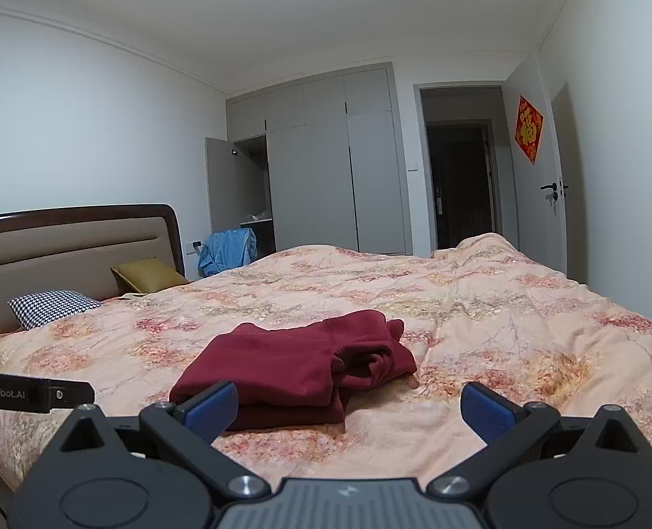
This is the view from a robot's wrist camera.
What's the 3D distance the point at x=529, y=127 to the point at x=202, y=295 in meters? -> It's about 2.59 metres.
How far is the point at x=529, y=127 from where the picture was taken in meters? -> It's 2.26 metres away.
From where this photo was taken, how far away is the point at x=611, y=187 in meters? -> 1.70 metres.
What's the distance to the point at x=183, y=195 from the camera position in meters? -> Looks like 2.87 metres.
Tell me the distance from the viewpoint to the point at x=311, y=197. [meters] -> Its depth is about 3.31 metres.
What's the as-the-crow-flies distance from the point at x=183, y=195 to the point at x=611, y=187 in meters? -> Somewhere around 3.34 metres.
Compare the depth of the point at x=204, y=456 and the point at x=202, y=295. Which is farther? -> The point at x=202, y=295 is further away.
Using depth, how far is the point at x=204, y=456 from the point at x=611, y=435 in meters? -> Around 0.10 metres, point to point.
